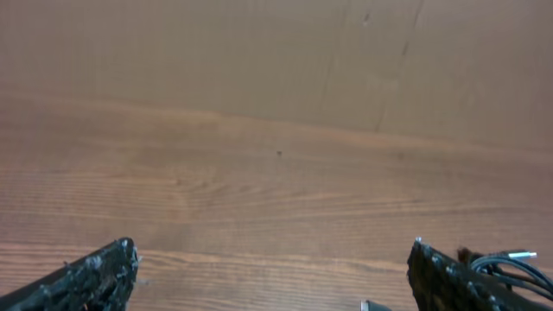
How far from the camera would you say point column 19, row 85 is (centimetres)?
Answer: Roughly 55.9 cm from the viewpoint.
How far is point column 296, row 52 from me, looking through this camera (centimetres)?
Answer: The depth is 56.6 cm.
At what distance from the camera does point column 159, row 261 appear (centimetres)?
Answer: 27.8 cm, roughly.
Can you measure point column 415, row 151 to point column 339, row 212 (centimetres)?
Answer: Just about 30.7 cm.
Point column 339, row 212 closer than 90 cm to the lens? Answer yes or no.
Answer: yes
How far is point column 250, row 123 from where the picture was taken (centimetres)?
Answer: Around 59.0 cm.
